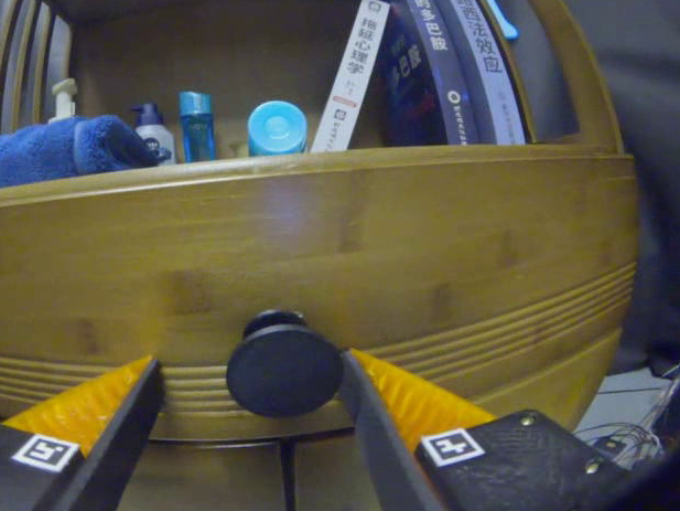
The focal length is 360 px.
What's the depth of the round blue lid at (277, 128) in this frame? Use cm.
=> ~16.7 cm
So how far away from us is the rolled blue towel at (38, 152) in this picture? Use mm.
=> ~154 mm
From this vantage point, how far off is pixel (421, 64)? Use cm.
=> ~31.2 cm
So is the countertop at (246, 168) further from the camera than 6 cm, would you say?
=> yes
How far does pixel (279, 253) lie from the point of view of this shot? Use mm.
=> ~141 mm
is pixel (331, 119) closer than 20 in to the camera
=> yes
